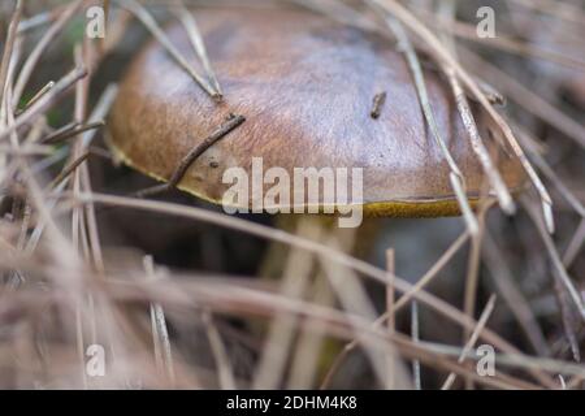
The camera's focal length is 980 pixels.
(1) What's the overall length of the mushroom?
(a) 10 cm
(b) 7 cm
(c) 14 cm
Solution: (b) 7 cm
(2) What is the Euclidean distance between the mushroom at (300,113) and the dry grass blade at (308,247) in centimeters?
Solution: 2 cm.
